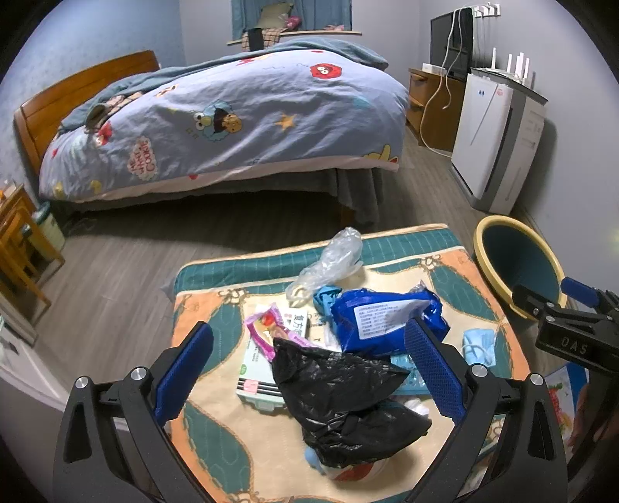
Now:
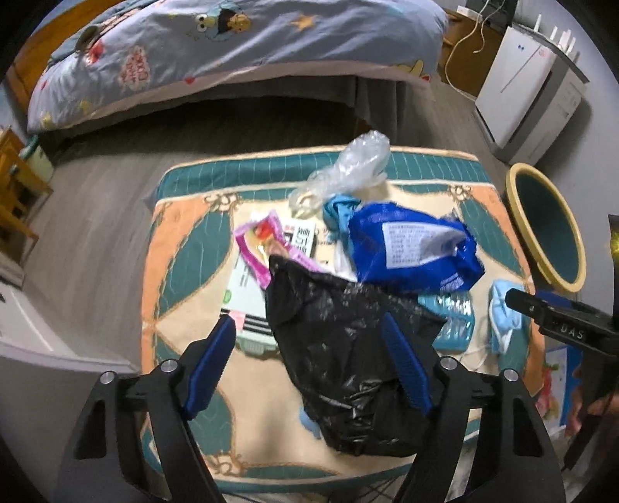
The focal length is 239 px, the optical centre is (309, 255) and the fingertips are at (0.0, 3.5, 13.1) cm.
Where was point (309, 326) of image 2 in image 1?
[302, 383]
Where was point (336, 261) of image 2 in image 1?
[326, 338]
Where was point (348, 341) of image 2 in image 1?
[329, 391]
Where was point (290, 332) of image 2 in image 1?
[289, 388]
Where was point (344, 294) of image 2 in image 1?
[327, 361]
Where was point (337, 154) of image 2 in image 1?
[321, 251]
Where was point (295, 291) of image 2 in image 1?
[292, 362]
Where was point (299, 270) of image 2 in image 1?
[294, 347]
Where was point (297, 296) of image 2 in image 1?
[293, 364]
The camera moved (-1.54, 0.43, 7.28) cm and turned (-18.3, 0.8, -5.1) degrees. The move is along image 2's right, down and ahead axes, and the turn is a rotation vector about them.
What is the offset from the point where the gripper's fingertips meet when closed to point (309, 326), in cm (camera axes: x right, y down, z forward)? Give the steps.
Match in image 1: (302, 383)
Lens distortion: too large to triangulate
Depth by eye ≈ 12.9 cm
Right of the camera = (x − centre x) × depth / focal length = (309 − 309) × 12.9 / 239 = 0.0 cm
Down from the camera = (y − centre y) × depth / focal length = (326 − 255) × 12.9 / 239 = 3.8 cm
Offset = (right, down, depth) − fingertips = (0.0, 3.8, 12.9) − (0.0, 3.5, 13.1) = (0.0, 0.3, -0.2) cm
Between the fingers? yes
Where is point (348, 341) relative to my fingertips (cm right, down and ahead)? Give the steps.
Match in image 1: (329, 391)
Lens distortion: too large to triangulate
Depth by eye ≈ 12.3 cm
Right of the camera ≈ 2.1 cm
Down from the camera ≈ 4.7 cm
Offset = (right, down, depth) − fingertips = (2.1, 4.7, 12.3) − (0.0, 3.5, 13.1) = (2.1, 1.2, -0.8) cm
Between the fingers? maybe
